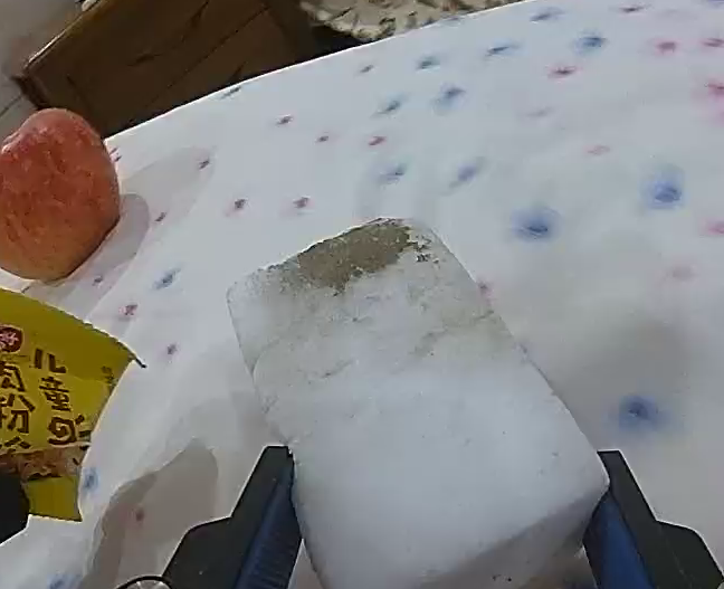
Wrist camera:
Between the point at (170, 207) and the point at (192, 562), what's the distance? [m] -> 0.265m
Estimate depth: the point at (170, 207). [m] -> 0.330m
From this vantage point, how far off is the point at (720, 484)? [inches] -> 4.7in
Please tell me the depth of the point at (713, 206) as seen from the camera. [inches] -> 6.5in
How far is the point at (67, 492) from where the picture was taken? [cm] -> 19.3cm
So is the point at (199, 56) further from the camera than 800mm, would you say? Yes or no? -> Yes
